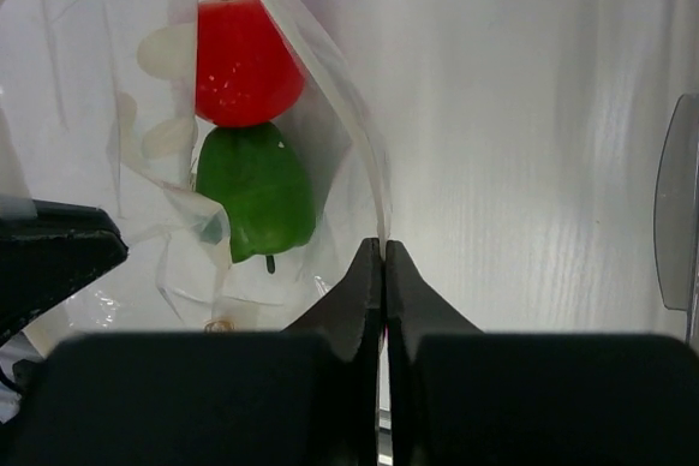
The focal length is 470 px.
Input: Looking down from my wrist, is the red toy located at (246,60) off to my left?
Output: Yes.
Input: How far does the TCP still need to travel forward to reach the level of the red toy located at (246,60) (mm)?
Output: 144 mm.
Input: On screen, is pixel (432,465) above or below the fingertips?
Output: Below.
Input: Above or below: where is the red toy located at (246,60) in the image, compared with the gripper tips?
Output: Above.
